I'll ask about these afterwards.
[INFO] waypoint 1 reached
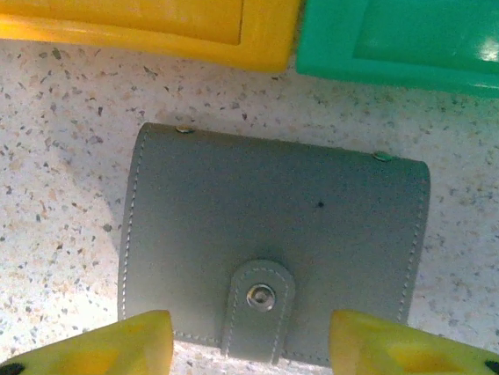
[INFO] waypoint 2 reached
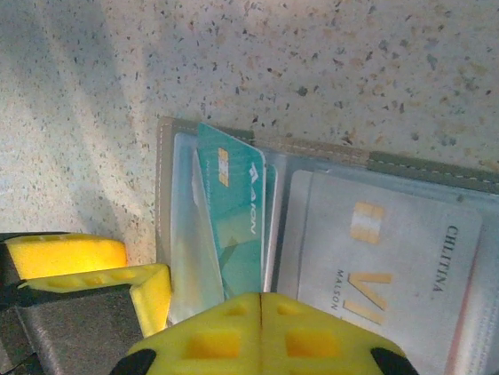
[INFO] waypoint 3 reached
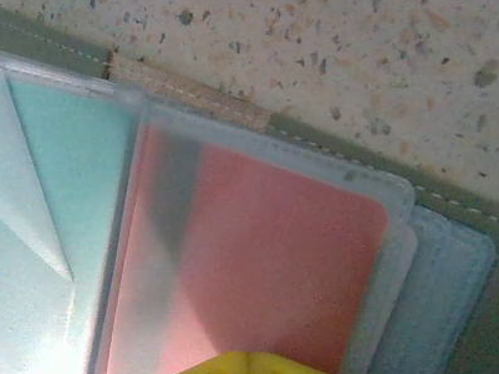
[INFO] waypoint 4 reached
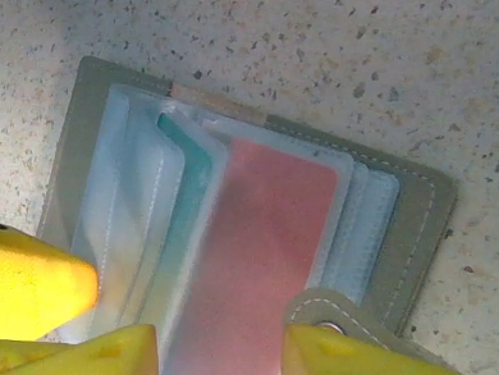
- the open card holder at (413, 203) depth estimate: 12.6 cm
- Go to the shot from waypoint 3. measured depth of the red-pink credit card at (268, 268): 8.8 cm
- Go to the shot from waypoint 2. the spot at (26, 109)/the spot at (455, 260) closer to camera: the spot at (455, 260)
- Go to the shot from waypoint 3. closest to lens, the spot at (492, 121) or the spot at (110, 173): the spot at (492, 121)
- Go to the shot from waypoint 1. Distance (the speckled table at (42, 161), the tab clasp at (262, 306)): 10.9 cm
